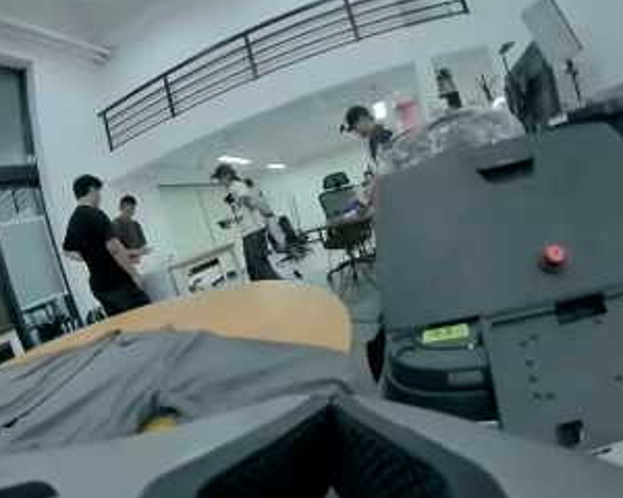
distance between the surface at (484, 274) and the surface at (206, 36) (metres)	5.4
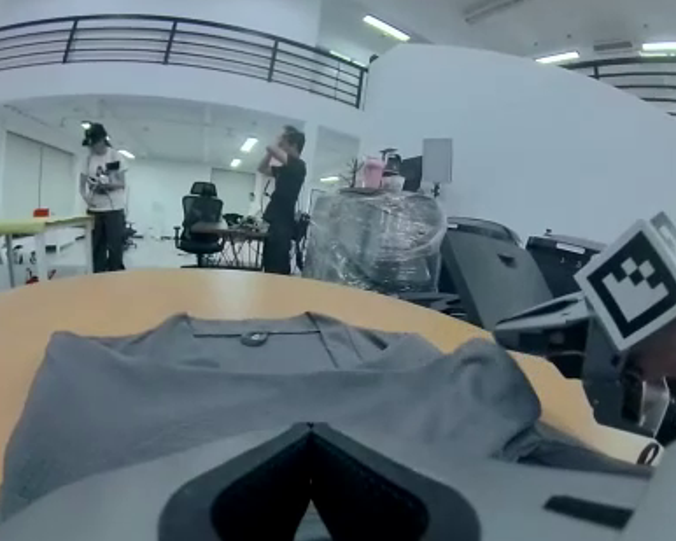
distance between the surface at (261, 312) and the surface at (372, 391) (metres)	0.2
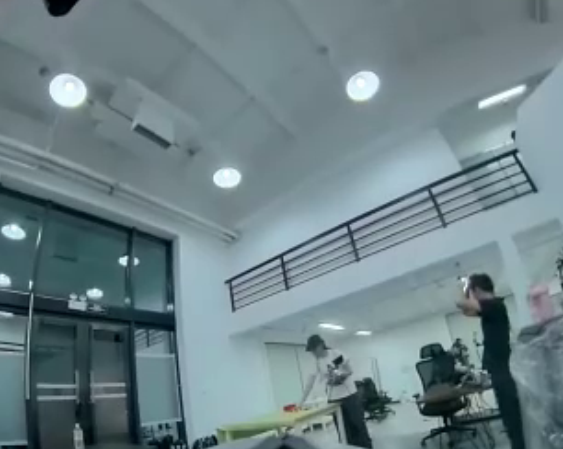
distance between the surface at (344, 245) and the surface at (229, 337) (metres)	3.1
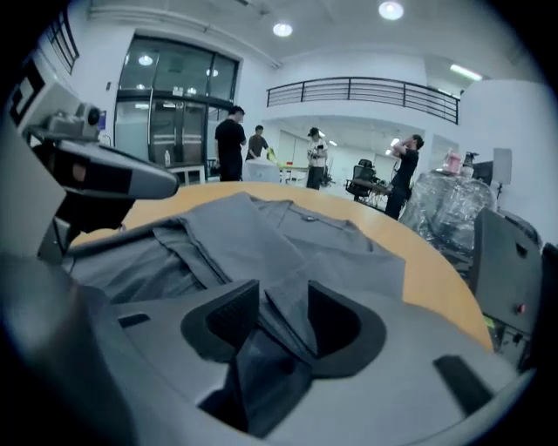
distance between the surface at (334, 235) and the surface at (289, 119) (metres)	5.3
